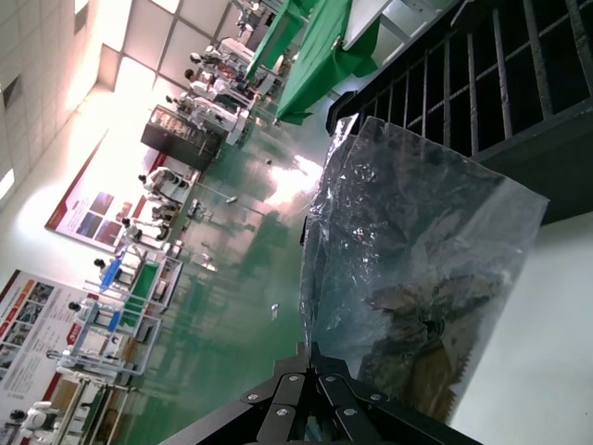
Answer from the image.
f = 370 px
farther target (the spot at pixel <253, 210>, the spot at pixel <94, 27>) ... The spot at pixel <94, 27>
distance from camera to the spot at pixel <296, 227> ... 9.8 feet
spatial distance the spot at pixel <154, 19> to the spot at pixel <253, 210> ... 14.9 feet
